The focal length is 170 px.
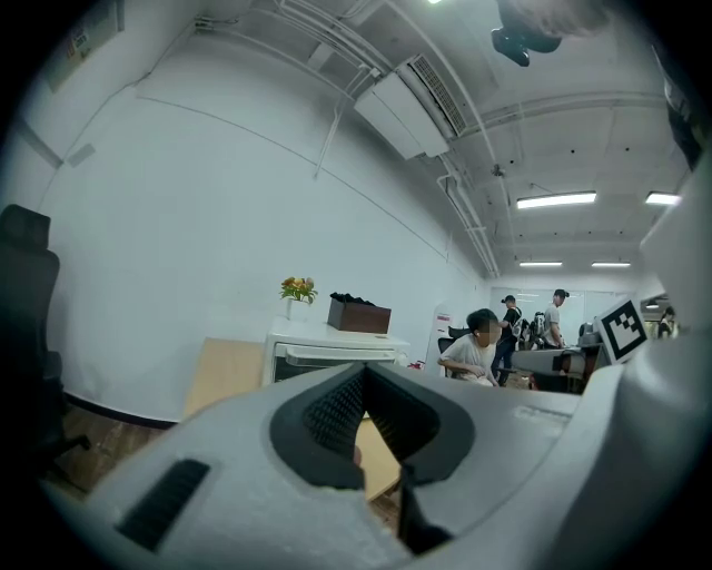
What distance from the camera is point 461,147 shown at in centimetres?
184.9

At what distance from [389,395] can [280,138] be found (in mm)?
1629

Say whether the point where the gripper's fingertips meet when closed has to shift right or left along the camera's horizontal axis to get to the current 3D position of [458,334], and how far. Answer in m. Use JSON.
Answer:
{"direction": "right", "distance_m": 1.077}

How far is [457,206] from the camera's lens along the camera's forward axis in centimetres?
215.8

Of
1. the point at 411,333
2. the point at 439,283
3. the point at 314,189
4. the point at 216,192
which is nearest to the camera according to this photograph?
the point at 216,192

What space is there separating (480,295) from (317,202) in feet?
16.561

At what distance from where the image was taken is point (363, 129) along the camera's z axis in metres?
1.504

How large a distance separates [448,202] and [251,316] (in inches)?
140.35

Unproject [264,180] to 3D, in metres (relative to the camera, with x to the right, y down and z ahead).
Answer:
(-0.663, -0.709, 0.969)

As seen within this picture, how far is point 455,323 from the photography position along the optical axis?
2.908m

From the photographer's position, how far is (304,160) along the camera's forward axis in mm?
1141

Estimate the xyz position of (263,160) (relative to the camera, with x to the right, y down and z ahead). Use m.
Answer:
(-0.689, -0.872, 0.944)

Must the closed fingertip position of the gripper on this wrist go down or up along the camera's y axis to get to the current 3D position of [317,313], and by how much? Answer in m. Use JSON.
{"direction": "down", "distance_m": 0.181}

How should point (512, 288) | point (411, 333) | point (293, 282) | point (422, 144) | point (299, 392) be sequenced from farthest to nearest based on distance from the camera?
point (512, 288) → point (411, 333) → point (422, 144) → point (293, 282) → point (299, 392)

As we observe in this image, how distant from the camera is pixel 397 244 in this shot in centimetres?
186.7

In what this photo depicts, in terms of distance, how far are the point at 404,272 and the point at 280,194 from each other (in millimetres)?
1499

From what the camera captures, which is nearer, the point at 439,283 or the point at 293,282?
the point at 293,282

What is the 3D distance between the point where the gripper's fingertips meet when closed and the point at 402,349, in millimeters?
440

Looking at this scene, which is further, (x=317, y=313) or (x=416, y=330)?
(x=416, y=330)

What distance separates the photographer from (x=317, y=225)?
124.7 centimetres

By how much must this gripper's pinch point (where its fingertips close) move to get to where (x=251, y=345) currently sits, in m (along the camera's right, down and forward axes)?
(-0.658, 0.325, 0.769)

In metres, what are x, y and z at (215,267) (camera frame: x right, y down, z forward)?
(-0.859, -0.091, 0.818)

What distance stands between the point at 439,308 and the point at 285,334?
261.1 cm

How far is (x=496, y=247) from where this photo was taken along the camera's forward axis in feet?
13.467

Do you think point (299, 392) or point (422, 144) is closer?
point (299, 392)

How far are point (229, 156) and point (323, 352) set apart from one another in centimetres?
134.9

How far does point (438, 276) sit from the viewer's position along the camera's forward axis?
99.95 inches
